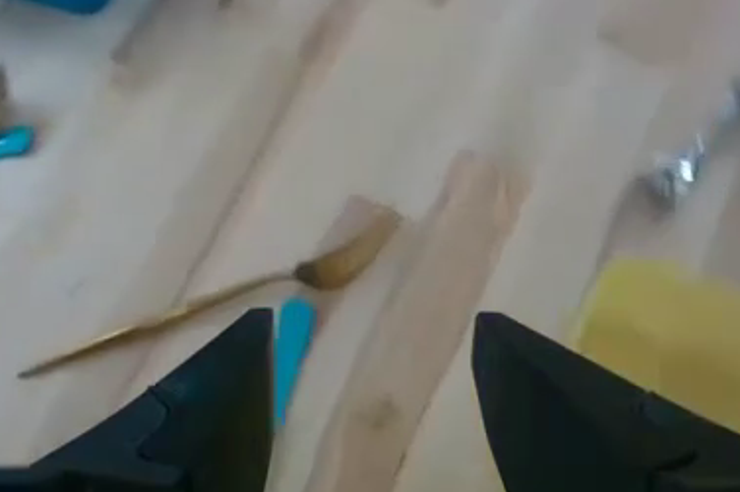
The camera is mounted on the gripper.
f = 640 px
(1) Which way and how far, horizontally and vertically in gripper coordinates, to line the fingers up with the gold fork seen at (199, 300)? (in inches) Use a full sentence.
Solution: The in-plane displacement from the gripper axis to the gold fork seen at (199, 300) amounts to 2.9 inches left and 3.8 inches down.
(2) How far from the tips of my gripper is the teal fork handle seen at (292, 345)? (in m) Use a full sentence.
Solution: The separation between the fingertips and the teal fork handle seen at (292, 345) measures 0.220 metres.
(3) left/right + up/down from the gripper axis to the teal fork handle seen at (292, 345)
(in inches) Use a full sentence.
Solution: In the end effector's frame, pointing the fingers straight at the teal fork handle seen at (292, 345) calls for a shift of 1.0 inches left and 4.4 inches down.
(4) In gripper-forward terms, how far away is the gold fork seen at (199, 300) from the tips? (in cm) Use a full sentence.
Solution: The approach depth from the fingertips to the gold fork seen at (199, 300) is about 20.8 centimetres.
